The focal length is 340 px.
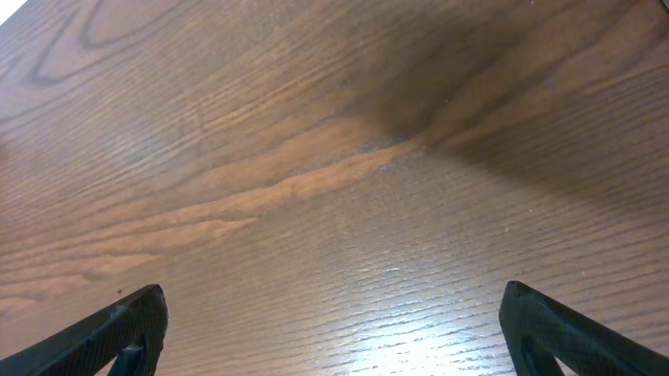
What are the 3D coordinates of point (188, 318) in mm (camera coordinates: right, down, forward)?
(-117, 106, 272)

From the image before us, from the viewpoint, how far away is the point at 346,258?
0.225 meters

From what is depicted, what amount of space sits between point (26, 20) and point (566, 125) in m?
0.544

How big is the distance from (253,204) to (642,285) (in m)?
0.232

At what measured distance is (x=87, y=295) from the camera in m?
0.319

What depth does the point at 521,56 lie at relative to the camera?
0.193 meters

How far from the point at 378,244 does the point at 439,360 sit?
76 millimetres

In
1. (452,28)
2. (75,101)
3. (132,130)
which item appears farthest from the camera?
(75,101)

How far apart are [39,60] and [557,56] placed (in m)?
0.493

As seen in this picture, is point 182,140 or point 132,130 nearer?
point 182,140

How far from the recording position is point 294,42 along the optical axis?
0.249 metres

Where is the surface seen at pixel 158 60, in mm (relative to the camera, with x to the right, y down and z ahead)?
(-158, -115, 300)

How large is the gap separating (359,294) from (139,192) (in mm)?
217

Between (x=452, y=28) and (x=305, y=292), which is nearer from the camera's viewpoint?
(x=452, y=28)

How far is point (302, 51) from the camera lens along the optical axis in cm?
24.6

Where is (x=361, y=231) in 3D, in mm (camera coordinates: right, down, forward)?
(18, 29, 222)

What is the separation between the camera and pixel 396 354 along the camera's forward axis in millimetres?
210

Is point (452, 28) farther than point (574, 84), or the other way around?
point (452, 28)

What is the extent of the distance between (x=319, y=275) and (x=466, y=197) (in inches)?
4.24

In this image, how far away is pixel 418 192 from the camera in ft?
0.691

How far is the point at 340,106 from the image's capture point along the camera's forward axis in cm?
23.3

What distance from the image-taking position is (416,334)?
0.676 feet

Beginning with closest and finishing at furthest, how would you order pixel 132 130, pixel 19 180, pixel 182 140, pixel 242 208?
pixel 242 208, pixel 182 140, pixel 132 130, pixel 19 180
